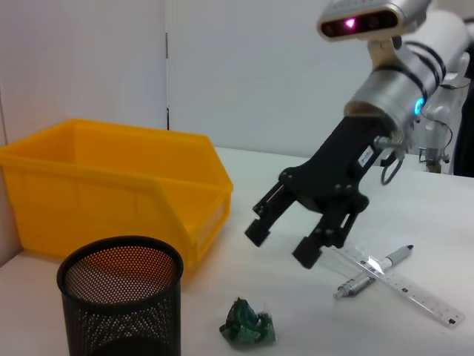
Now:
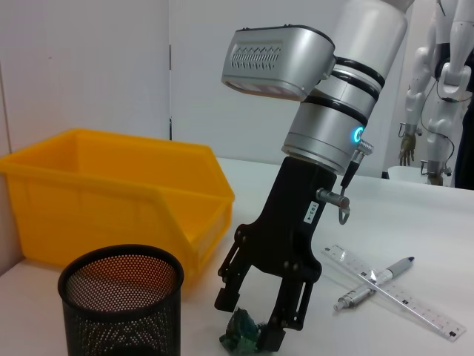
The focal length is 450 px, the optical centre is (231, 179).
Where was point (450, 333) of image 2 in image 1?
[449, 320]
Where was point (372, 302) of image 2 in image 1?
[371, 290]
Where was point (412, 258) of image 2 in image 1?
[411, 246]
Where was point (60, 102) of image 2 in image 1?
[56, 93]
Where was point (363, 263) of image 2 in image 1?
[362, 252]
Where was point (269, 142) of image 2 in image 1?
[267, 131]
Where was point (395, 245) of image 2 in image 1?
[394, 234]
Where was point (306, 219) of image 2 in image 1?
moved
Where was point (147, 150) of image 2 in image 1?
[144, 141]
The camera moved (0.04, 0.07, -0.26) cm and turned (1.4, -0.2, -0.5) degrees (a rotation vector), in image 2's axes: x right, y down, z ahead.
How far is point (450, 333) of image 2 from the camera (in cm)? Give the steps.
Same point in image 1: (449, 320)
Lens distortion: small
Without the rotation = (449, 320) rotated by (-1.4, 0.2, 0.5) degrees = (451, 334)
Shift in x = 451 - 450 = 1 px, too small to triangulate
Depth by eye ≈ 42.5 cm
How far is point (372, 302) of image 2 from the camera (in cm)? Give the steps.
Same point in image 1: (371, 290)
Lens distortion: small
Without the rotation = (371, 290) rotated by (-1.4, 0.2, 0.5) degrees = (373, 303)
Shift in x = 373 - 372 = 1 px, too small to triangulate
Depth by eye ≈ 46.4 cm
